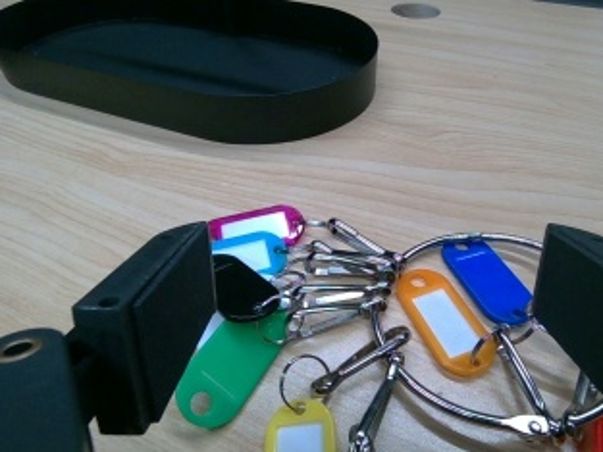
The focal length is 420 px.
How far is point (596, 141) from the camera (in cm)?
24.8
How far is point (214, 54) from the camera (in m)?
0.330
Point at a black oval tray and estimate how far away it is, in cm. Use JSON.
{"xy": [226, 72], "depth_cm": 30.8}
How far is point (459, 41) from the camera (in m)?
0.358
